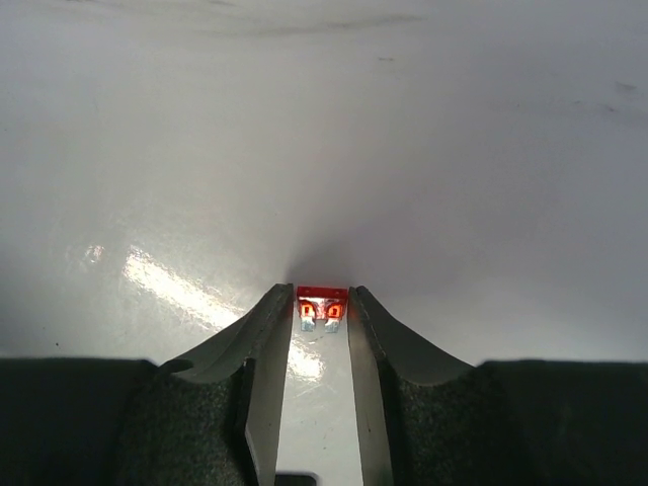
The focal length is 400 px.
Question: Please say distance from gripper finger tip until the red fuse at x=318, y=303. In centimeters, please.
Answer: Approximately 0.4cm.

